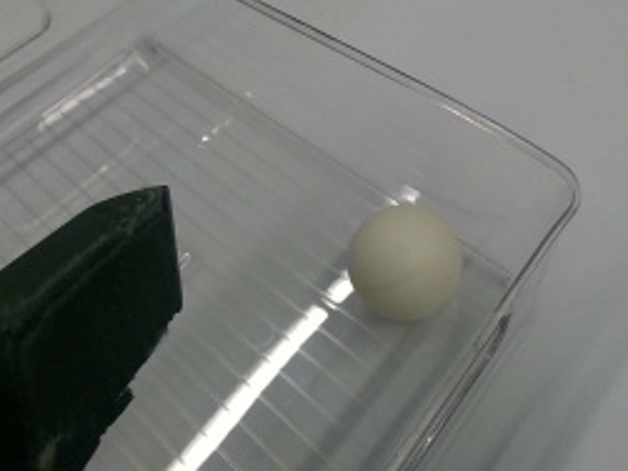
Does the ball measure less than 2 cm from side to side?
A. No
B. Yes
A. No

